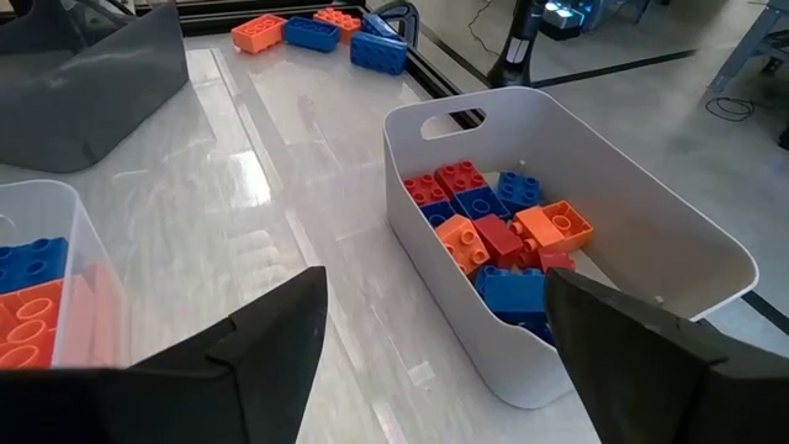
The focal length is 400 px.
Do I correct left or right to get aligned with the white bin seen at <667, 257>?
right
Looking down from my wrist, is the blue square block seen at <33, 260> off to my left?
yes
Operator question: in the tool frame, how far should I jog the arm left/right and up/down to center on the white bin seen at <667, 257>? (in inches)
right 6 in, down 2 in
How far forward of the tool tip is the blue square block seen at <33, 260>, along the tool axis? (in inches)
3 in
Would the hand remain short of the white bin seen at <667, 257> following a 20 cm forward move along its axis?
no
